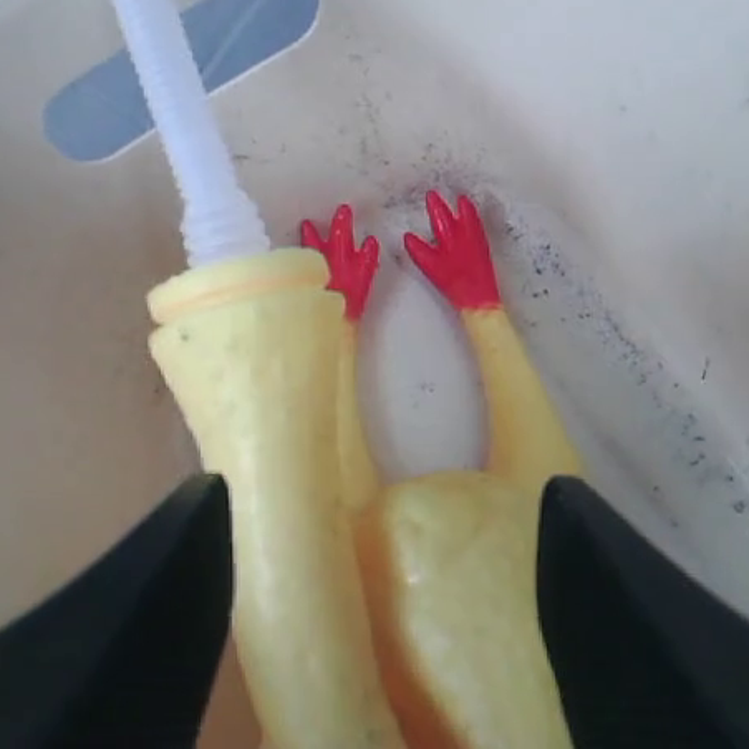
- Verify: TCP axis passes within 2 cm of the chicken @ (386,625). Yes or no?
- No
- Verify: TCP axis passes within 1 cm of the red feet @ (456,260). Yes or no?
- No
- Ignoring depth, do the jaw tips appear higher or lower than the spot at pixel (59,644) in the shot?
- Higher
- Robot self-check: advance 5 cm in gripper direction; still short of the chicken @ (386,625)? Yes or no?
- No
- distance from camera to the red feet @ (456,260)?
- About 26.7 cm
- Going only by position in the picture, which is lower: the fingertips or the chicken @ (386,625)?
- The chicken @ (386,625)
